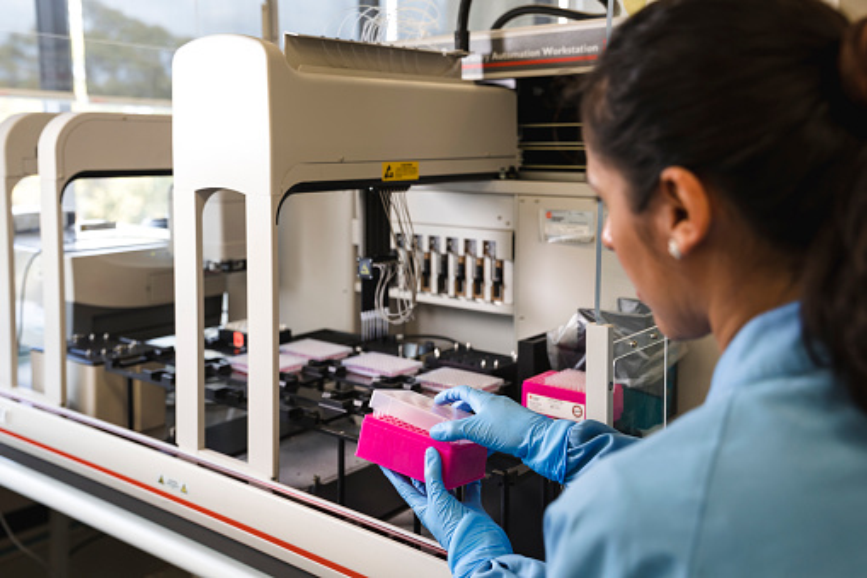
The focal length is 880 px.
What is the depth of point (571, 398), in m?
1.555
